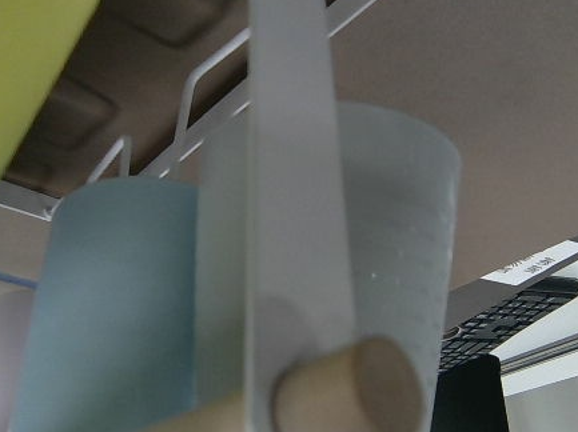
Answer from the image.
### Of the spot at pixel (338, 391) and the spot at pixel (434, 260), which lies nearer to the camera?
spot at pixel (338, 391)

### Which is nearest the camera out of the spot at pixel (256, 128) and the spot at pixel (377, 24)?
spot at pixel (256, 128)

### Which of the spot at pixel (489, 375) and the spot at pixel (7, 303) is at the front, depth-wise?
spot at pixel (7, 303)

### From this vantage point, how far off is the spot at pixel (565, 235) in inches? Round it. Just the number.
16

### Let me check the distance from the spot at pixel (338, 391) to the spot at pixel (256, 128). In inches, please. Round it. Just the number.
2

